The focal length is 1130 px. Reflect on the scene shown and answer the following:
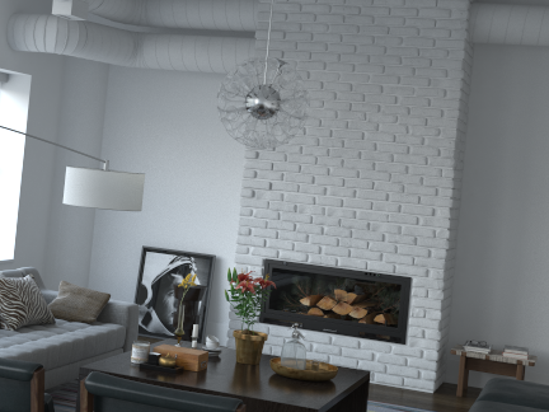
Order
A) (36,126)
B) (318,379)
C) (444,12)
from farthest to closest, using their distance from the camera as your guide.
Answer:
(36,126)
(444,12)
(318,379)

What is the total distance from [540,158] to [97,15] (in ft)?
12.8

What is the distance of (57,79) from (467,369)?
13.8 ft

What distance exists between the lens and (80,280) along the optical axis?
10.1 meters

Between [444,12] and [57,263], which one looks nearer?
[444,12]

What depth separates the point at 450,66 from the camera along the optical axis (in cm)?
876

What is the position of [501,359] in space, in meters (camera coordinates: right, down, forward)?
(1.65, 1.12, 8.71)

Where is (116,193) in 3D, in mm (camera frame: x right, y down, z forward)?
(-828, -61, 5872)

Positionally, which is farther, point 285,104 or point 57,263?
point 57,263

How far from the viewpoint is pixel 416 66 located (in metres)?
8.83

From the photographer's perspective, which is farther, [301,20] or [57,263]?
[57,263]

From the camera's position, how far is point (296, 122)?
6629 mm

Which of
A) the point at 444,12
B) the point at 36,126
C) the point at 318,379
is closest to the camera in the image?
the point at 318,379

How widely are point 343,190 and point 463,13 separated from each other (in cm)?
163

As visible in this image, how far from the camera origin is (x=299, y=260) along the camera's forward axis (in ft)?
29.8

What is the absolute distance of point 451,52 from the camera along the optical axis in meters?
8.75

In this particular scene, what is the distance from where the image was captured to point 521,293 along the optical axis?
9.22 metres

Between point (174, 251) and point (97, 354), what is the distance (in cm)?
272

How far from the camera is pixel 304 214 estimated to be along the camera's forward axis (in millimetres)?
9075

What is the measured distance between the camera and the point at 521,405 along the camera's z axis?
6303 millimetres

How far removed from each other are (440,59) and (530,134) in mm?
1013

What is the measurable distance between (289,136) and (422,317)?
8.79 feet

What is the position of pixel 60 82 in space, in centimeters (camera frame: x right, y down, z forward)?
(-191, -110, 991)
